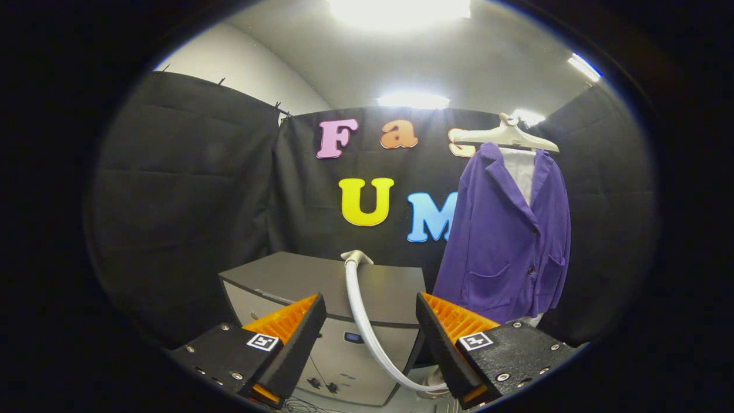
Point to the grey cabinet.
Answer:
[342, 284]

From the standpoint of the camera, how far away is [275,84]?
51.90 inches

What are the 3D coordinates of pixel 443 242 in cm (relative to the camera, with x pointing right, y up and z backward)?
(41.8, -22.6, -98.2)

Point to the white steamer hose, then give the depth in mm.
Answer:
(365, 325), 244 mm

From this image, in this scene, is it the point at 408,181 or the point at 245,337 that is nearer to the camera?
the point at 245,337

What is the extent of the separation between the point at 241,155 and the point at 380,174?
32.23 inches

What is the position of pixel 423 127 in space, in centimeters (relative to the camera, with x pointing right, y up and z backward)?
(34.5, 56.6, -107.2)

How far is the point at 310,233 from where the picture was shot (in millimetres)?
1067

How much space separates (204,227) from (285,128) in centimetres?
89.7

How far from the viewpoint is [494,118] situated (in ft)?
3.41

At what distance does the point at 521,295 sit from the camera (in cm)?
33.2

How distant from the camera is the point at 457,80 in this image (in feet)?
6.06

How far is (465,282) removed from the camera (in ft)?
1.35

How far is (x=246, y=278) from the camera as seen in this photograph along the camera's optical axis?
1.387ft

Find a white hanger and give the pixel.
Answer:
(506, 136)

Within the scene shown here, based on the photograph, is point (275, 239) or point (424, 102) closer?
point (275, 239)

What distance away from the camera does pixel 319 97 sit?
7.607 ft

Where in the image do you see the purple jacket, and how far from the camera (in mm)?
(506, 242), 390 mm

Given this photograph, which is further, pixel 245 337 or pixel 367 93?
pixel 367 93

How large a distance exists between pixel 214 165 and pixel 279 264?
2.226ft

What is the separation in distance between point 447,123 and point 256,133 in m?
1.21
